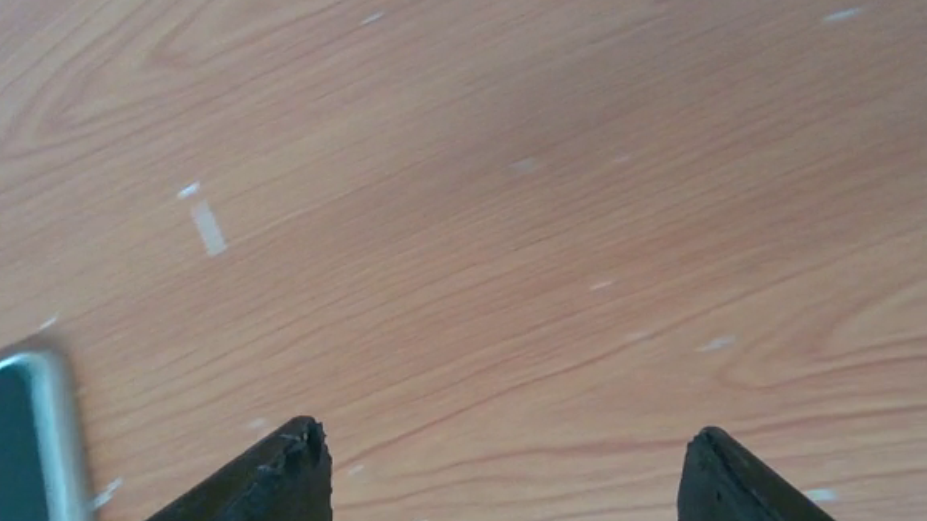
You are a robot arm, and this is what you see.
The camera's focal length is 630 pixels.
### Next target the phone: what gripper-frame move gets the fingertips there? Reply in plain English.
To bring the fingertips to the phone, the gripper must move 181 millimeters left, 131 millimeters down and 92 millimeters forward.

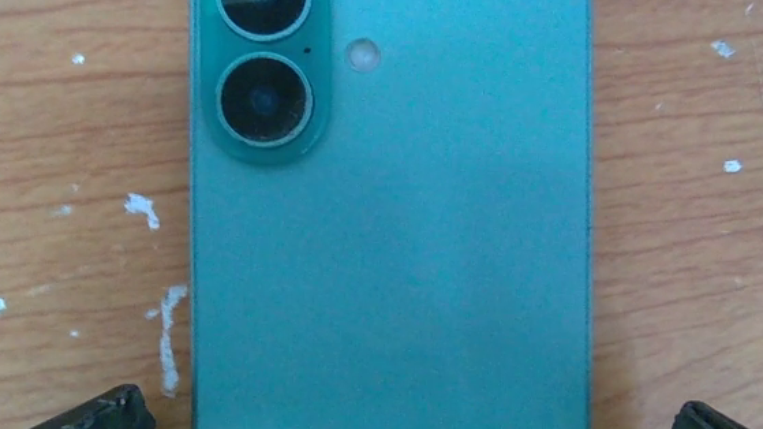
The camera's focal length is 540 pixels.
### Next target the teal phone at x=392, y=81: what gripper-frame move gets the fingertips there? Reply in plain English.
To bring the fingertips to the teal phone, the gripper must move 4 millimeters left, 54 millimeters up and 23 millimeters forward.

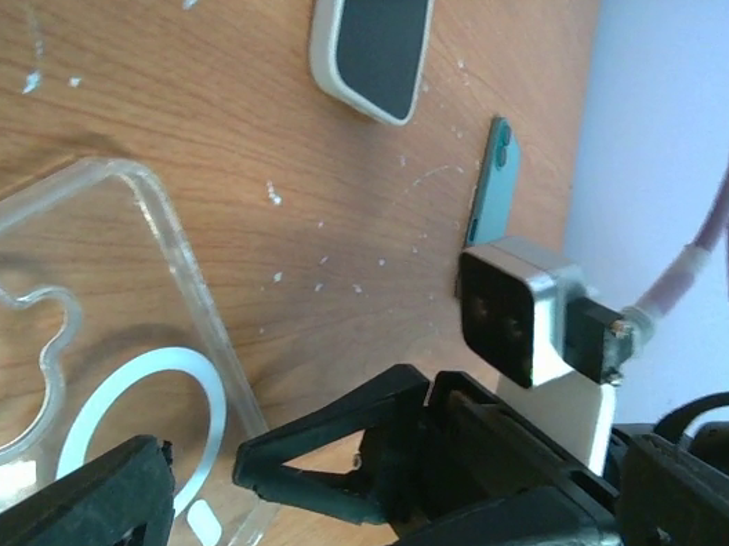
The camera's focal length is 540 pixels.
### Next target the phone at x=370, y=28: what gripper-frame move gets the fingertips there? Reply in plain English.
To bring the fingertips to the phone at x=370, y=28, the gripper must move 10 millimeters left, 69 millimeters up and 167 millimeters forward.

